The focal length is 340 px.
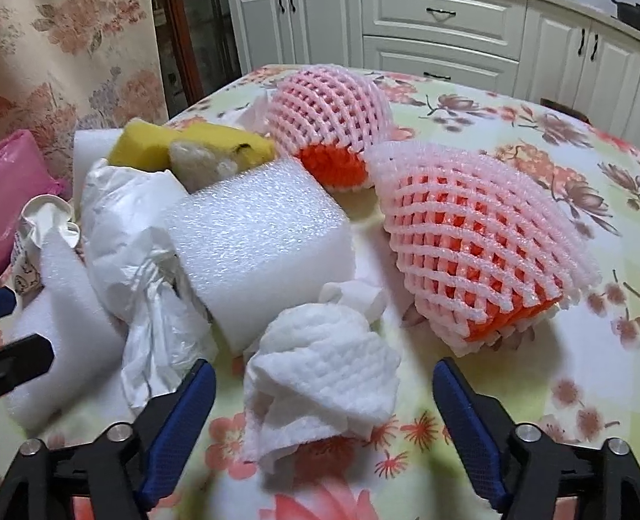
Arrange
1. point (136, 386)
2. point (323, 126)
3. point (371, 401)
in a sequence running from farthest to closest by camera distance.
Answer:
point (323, 126)
point (136, 386)
point (371, 401)

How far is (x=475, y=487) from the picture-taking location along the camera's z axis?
0.068 m

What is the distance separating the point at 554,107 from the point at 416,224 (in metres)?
1.540

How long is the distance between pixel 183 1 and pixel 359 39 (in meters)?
1.070

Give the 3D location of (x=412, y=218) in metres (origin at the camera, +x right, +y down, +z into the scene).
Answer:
(0.041, -0.019, 0.147)

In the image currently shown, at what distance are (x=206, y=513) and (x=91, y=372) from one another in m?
0.093

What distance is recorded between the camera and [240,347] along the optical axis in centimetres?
14.1

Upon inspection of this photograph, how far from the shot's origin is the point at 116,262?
0.135m

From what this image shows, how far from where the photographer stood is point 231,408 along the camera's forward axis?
0.442ft

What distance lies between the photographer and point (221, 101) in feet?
1.234

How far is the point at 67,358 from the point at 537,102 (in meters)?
1.728

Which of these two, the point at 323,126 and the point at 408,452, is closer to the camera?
the point at 408,452

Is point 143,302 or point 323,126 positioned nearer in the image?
point 143,302

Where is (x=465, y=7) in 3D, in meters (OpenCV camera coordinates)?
(0.611, -1.092, 1.058)

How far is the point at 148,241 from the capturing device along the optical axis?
0.145 meters

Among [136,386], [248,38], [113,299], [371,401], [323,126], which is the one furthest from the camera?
[248,38]

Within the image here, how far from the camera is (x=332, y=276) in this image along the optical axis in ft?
0.446

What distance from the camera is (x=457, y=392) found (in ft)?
0.298

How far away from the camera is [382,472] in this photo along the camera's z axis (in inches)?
4.37

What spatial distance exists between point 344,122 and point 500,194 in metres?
0.105

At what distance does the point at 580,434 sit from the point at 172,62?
2.235 m

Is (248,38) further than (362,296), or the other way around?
(248,38)

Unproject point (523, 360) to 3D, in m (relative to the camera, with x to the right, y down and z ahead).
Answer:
(0.095, 0.046, 0.134)
